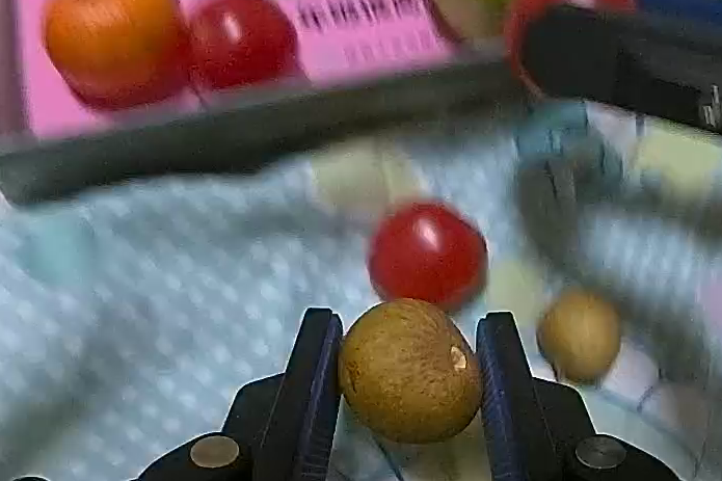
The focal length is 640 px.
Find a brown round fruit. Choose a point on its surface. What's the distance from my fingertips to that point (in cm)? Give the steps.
Where the fingertips would meet: pixel (414, 333), depth ≈ 13.1 cm
Brown round fruit: pixel (410, 370), depth ≈ 11.3 cm
Forward = object depth - fingertip depth = 11.3 - 13.1 = -1.8 cm
Right of the fingertips ≈ -0.1 cm
Down from the fingertips ≈ 0.2 cm
Distance = √(forward² + right² + down²) = √((-1.8)² + (-0.1)² + 0.2²) = 1.8 cm
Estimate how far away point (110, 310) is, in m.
0.127
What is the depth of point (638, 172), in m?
0.206
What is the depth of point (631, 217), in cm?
19.7
